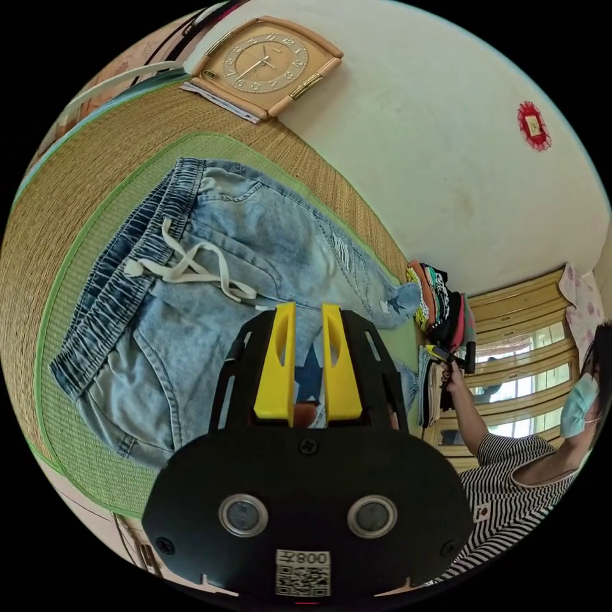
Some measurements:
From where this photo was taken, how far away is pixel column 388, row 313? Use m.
0.587 m

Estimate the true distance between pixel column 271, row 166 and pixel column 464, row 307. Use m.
1.397 m

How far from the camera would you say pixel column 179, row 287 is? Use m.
0.165 m

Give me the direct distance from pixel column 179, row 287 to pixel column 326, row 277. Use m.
0.271 m

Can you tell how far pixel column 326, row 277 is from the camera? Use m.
0.365 m

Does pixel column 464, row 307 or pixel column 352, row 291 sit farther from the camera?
pixel column 464, row 307

